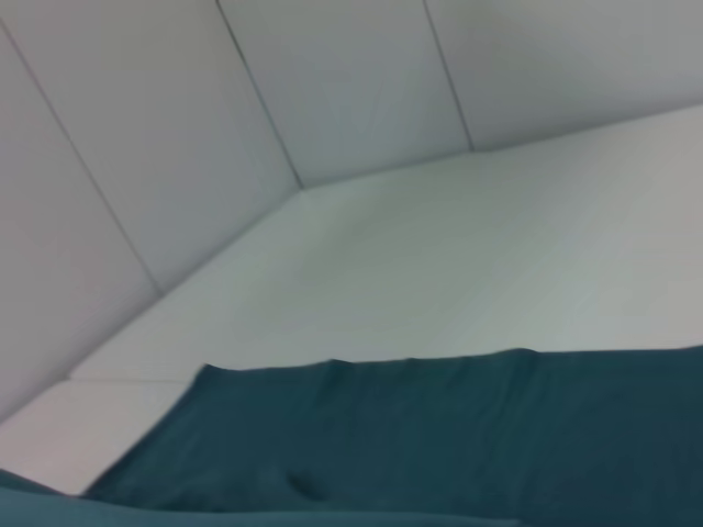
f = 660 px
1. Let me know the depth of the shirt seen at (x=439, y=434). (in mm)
Around 482 millimetres
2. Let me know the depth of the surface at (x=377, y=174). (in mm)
Around 1200 millimetres
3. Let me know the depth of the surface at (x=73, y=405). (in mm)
Around 815 millimetres
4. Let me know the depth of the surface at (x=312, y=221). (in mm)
Around 1102 millimetres
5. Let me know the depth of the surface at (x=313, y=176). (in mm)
Around 1283 millimetres
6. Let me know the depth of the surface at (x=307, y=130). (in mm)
Around 1229 millimetres
